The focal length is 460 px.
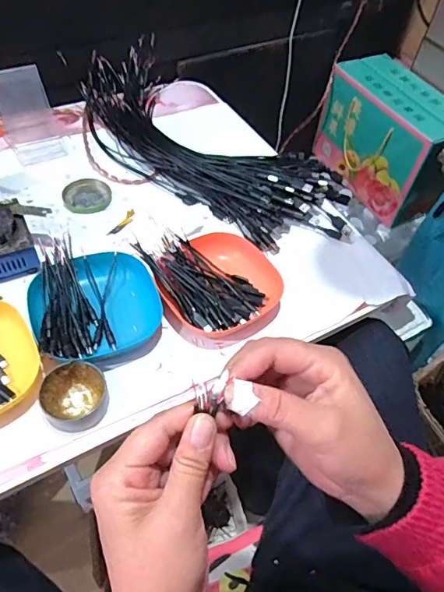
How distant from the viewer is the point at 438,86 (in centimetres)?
103.8

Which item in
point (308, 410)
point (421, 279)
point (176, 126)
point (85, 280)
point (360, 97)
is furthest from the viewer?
point (360, 97)

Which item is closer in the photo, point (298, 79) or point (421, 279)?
point (421, 279)

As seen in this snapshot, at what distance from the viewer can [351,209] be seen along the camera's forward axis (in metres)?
1.112

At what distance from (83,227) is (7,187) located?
0.137 metres

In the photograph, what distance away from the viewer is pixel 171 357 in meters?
0.508

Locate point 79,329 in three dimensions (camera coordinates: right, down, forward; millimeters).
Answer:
(-156, 37, 502)

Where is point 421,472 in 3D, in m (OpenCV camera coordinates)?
(0.123, 0.108, 0.282)

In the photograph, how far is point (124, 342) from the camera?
1.678 feet

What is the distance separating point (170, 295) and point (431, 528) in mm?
349

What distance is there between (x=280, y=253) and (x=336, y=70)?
662 millimetres

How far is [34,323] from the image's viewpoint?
485 millimetres

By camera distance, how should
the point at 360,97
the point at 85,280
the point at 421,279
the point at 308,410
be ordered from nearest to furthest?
1. the point at 308,410
2. the point at 85,280
3. the point at 421,279
4. the point at 360,97

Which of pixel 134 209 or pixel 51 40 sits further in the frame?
pixel 51 40

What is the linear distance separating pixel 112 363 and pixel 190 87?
0.582m

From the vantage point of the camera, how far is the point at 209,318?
0.511 metres

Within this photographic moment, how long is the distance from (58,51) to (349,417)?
74.1 centimetres

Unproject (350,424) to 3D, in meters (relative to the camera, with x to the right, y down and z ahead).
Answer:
(0.074, 0.074, 0.263)

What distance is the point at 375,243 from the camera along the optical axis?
1.077m

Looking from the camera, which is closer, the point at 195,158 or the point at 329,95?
the point at 195,158

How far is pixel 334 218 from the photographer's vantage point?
25.93 inches

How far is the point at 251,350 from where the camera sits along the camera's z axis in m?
0.274

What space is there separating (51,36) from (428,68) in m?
0.803
